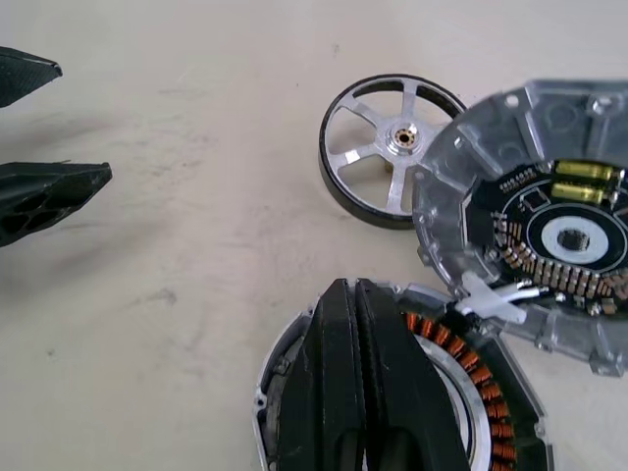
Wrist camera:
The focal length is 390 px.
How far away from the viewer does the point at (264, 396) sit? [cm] About 10.7cm
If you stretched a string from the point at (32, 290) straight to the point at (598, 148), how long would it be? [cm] About 19.7cm
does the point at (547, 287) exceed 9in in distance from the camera No
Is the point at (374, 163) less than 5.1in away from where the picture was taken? No
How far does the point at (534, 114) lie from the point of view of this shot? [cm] About 7.7cm
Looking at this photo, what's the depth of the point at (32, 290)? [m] About 0.160m
